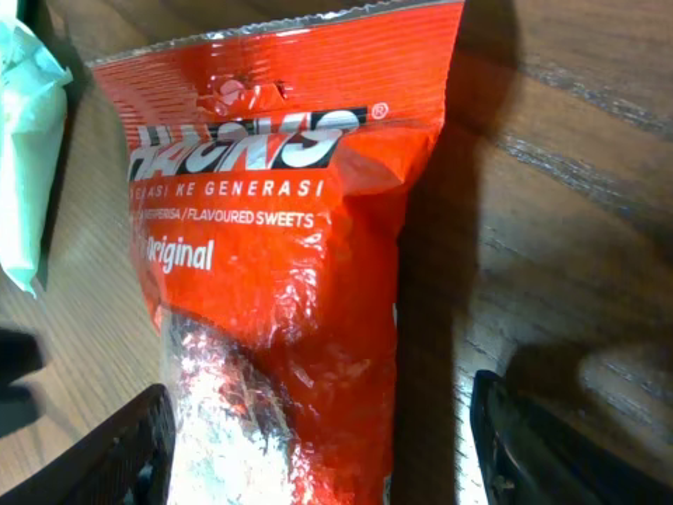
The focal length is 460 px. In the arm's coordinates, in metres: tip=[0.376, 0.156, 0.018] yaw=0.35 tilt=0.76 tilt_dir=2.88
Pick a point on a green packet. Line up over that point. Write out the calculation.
Green packet: pixel (2, 76)
Where the gripper would land: (310, 417)
Offset right in the picture: about -0.184 m
Offset up in the picture: about 0.112 m
Picture right, in the arm's axes = (cos(yaw), sin(yaw)) = (cos(0.35), sin(0.35)) = (0.939, 0.343)
Picture up, in the arm's axes = (-sin(yaw), cos(yaw)) = (-0.343, 0.939)
Move = offset right * picture right + offset up * picture up = -0.184 * (0.939, 0.343) + 0.112 * (-0.343, 0.939) = (-0.211, 0.042) m
Goal = tip + move = (0.376, 0.156) + (-0.211, 0.042) = (0.165, 0.198) m
Distance to move = sqrt((-0.211)^2 + 0.042^2) = 0.215 m
Lined up already (within 0.02 m)? 0.215 >= 0.02, so no
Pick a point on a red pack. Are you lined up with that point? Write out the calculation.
Red pack: pixel (282, 111)
Where the gripper would land: (310, 417)
Offset right in the picture: about -0.015 m
Offset up in the picture: about 0.068 m
Picture right, in the arm's axes = (cos(yaw), sin(yaw)) = (cos(0.35), sin(0.35)) = (0.939, 0.343)
Picture up, in the arm's axes = (-sin(yaw), cos(yaw)) = (-0.343, 0.939)
Move = offset right * picture right + offset up * picture up = -0.015 * (0.939, 0.343) + 0.068 * (-0.343, 0.939) = (-0.037, 0.059) m
Goal = tip + move = (0.376, 0.156) + (-0.037, 0.059) = (0.339, 0.215) m
Distance to move = sqrt((-0.037)^2 + 0.059^2) = 0.070 m
Lined up (within 0.02 m)? 0.070 >= 0.02, so no
